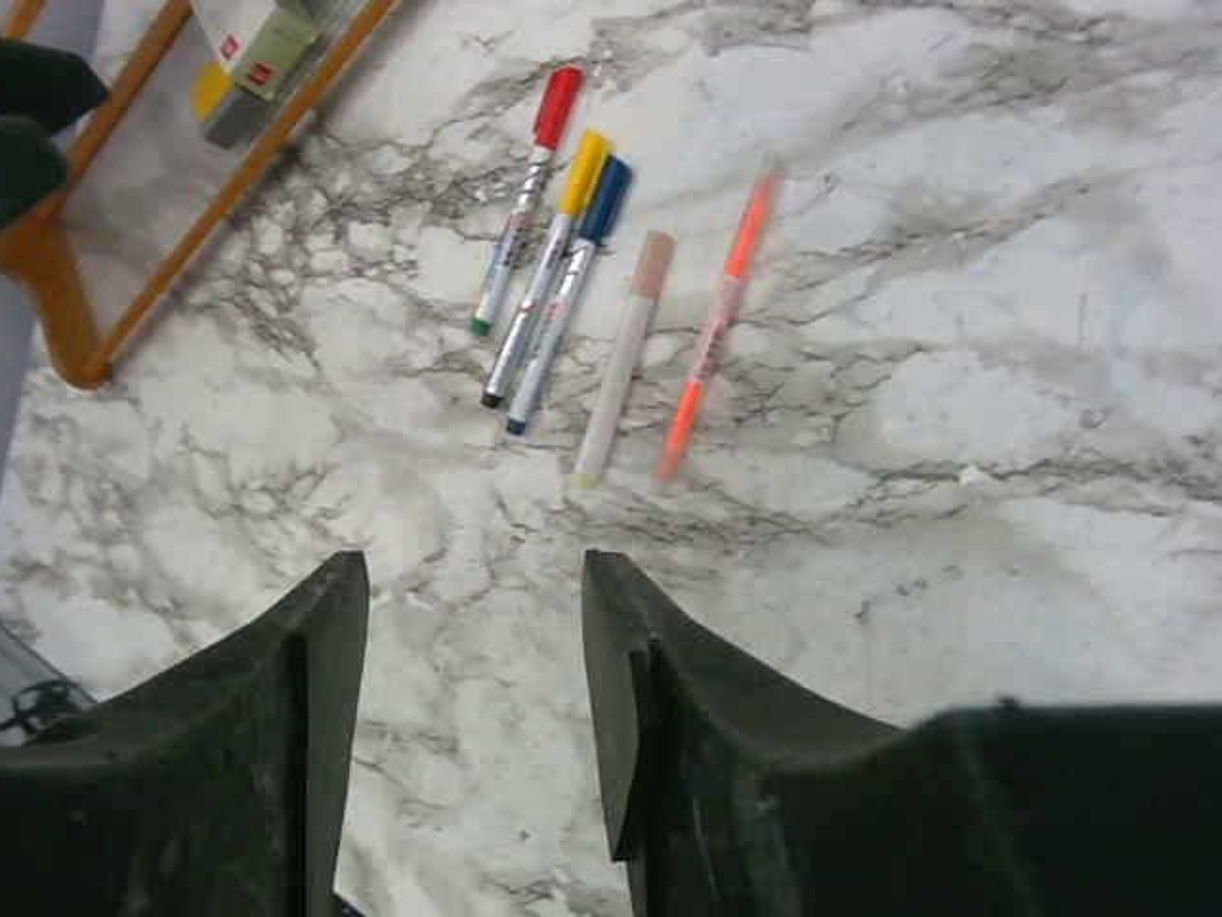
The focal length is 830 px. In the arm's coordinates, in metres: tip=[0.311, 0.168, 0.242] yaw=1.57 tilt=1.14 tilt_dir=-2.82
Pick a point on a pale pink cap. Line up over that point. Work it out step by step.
Pale pink cap: pixel (648, 264)
Spot straight below the gripper: (814, 579)
Offset right in the picture ≈ -0.063 m
Offset up in the picture ≈ 0.145 m
Picture right, in the arm's axes = (cos(yaw), sin(yaw)) = (cos(1.57), sin(1.57)) = (0.001, 1.000)
Picture up, in the arm's axes = (-sin(yaw), cos(yaw)) = (-1.000, 0.001)
Move = offset right × picture right + offset up × picture up = -0.063 × (0.001, 1.000) + 0.145 × (-1.000, 0.001) = (-0.145, -0.063) m
New position = tip + move = (0.311, 0.168) + (-0.145, -0.063) = (0.166, 0.105) m
Length of the move = √((-0.145)² + (-0.063)²) = 0.158 m
Lined up before moving (within 0.02 m)? 0.158 ≥ 0.02, so no
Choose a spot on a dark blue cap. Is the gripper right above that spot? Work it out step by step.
Dark blue cap: pixel (602, 197)
Spot straight below the gripper: (814, 579)
Offset right in the picture ≈ -0.083 m
Offset up in the picture ≈ 0.182 m
Picture right, in the arm's axes = (cos(yaw), sin(yaw)) = (cos(1.57), sin(1.57)) = (0.001, 1.000)
Picture up, in the arm's axes = (-sin(yaw), cos(yaw)) = (-1.000, 0.001)
Move = offset right × picture right + offset up × picture up = -0.083 × (0.001, 1.000) + 0.182 × (-1.000, 0.001) = (-0.182, -0.083) m
New position = tip + move = (0.311, 0.168) + (-0.182, -0.083) = (0.129, 0.085) m
Length of the move = √((-0.182)² + (-0.083)²) = 0.200 m
Lined up (within 0.02 m)? 0.200 ≥ 0.02, so no
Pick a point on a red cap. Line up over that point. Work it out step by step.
Red cap: pixel (556, 106)
Spot straight below the gripper: (814, 579)
Offset right in the picture ≈ -0.106 m
Offset up in the picture ≈ 0.238 m
Picture right, in the arm's axes = (cos(yaw), sin(yaw)) = (cos(1.57), sin(1.57)) = (0.001, 1.000)
Picture up, in the arm's axes = (-sin(yaw), cos(yaw)) = (-1.000, 0.001)
Move = offset right × picture right + offset up × picture up = -0.106 × (0.001, 1.000) + 0.238 × (-1.000, 0.001) = (-0.238, -0.106) m
New position = tip + move = (0.311, 0.168) + (-0.238, -0.106) = (0.073, 0.062) m
Length of the move = √((-0.238)² + (-0.106)²) = 0.261 m
Lined up before moving (within 0.02 m)? 0.261 ≥ 0.02, so no
